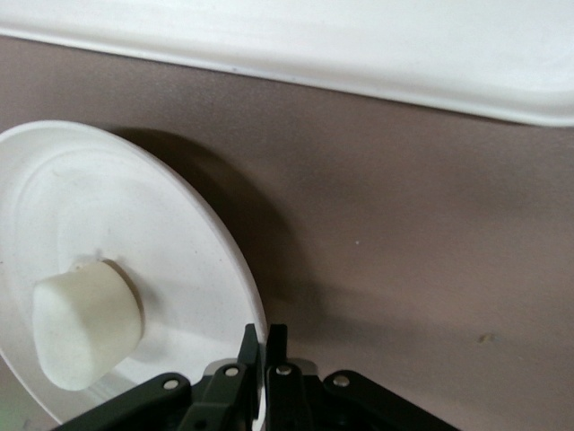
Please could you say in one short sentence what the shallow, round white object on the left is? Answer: It is a white plate.
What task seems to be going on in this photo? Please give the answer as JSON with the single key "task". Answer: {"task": "handling a white plate with a small white item on it"}
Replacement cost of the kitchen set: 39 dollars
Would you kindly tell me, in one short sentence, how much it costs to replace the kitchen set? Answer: Replacing the kitchen set costs 39 dollars.
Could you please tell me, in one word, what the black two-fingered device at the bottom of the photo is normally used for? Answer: Gripping
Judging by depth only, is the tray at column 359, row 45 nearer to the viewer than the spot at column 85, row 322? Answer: Yep
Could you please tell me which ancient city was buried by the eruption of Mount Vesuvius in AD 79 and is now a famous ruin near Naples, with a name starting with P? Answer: Pompeii
